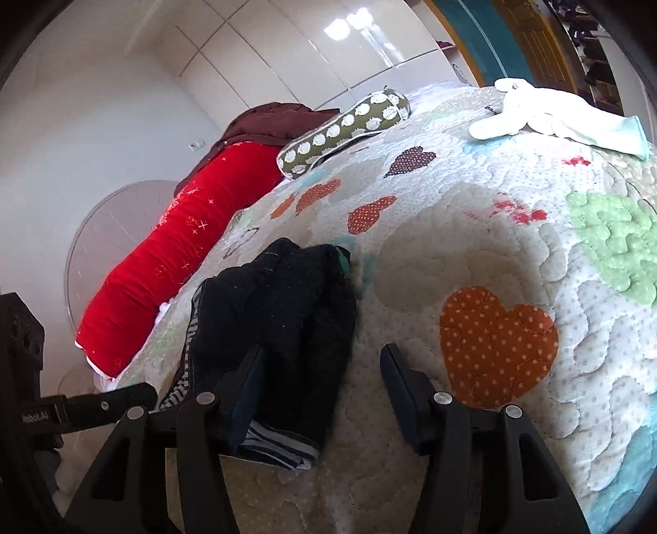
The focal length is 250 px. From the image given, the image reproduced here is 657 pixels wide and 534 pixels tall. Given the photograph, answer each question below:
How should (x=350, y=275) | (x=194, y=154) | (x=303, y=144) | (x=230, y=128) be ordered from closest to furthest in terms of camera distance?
(x=350, y=275) → (x=303, y=144) → (x=230, y=128) → (x=194, y=154)

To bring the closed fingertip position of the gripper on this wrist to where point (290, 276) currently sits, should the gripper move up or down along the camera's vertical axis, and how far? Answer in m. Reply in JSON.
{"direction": "up", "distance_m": 0.039}

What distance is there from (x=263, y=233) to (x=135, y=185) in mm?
1638

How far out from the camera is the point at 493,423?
5.8 centimetres

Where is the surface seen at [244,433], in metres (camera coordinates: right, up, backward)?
(-0.029, -0.054, -0.075)

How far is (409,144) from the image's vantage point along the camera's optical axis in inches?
12.62

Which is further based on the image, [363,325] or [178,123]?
[178,123]

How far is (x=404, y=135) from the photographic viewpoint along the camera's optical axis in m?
0.385

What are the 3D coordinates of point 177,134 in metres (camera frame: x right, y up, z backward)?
(-1.316, 1.298, -1.679)

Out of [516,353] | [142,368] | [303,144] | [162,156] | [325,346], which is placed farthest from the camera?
[162,156]

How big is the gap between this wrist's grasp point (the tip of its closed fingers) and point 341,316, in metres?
0.020

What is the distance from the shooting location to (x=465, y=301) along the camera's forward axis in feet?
0.353

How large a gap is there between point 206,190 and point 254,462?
76.4cm

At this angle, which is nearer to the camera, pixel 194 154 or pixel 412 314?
pixel 412 314

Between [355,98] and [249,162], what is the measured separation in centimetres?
146.4

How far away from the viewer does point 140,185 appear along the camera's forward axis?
136.1 cm

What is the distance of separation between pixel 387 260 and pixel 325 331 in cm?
7.1

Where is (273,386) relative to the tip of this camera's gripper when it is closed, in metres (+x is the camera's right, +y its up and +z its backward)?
(-0.024, -0.011, 0.023)

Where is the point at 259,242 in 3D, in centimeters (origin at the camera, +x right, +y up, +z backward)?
(-11.1, 6.4, -41.2)

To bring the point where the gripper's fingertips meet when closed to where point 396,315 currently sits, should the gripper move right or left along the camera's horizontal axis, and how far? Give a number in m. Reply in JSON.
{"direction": "right", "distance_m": 0.037}

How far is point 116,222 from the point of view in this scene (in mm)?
1181

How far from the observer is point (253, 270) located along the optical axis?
153mm

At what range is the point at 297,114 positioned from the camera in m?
0.835

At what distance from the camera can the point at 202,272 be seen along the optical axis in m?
0.550

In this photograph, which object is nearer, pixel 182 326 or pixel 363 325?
pixel 363 325

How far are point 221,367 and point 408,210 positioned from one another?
7.09 inches

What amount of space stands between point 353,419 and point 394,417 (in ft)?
0.065
